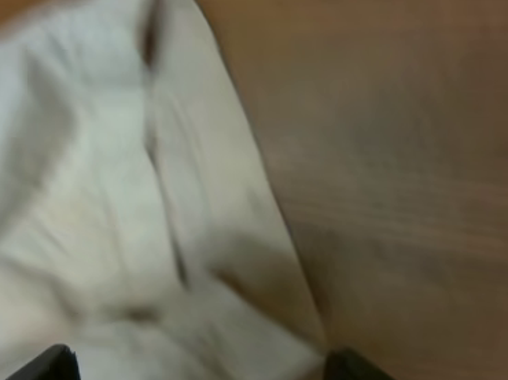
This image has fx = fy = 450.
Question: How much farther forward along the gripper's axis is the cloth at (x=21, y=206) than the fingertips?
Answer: 13.1 centimetres

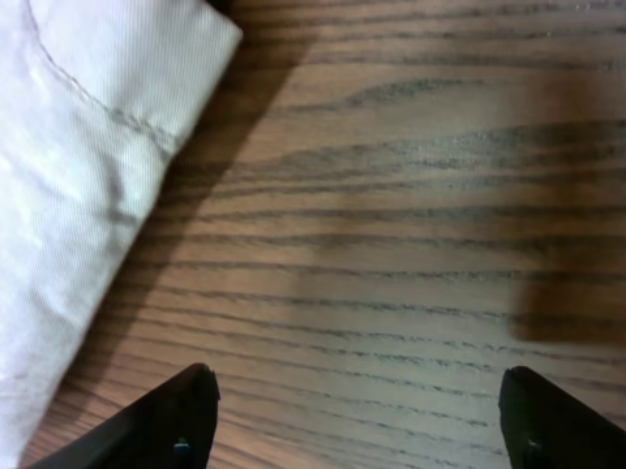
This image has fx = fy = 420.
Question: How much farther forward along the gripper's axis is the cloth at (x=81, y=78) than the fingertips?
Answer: 4.5 centimetres

